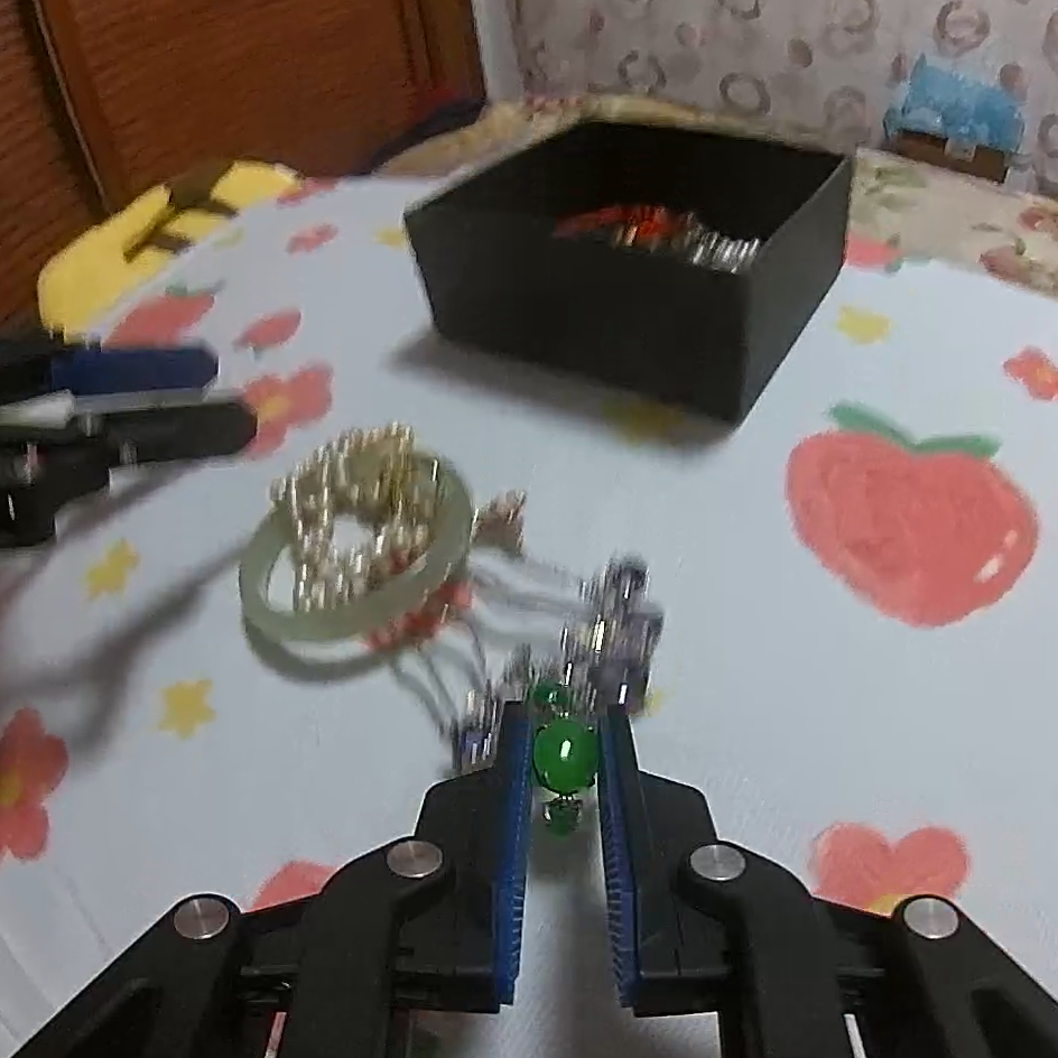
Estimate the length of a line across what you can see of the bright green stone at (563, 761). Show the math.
Actual span ≈ 1.3 cm
Edge pixels: (559, 795), (570, 719)
Span in pixels = √((570 - 559)² + (795 - 719)²) = 77 px
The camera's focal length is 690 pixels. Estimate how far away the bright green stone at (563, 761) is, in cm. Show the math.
Depth = focal length · actual span / span in pixels = 690 · 1.3 / 77 = 11.6 cm
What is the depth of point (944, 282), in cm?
25.8
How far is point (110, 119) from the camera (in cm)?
63.3
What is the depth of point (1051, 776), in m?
0.128
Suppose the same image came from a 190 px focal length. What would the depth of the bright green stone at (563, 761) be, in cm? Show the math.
Depth = focal length · actual span / span in pixels = 190 · 1.3 / 77 = 3.2 cm
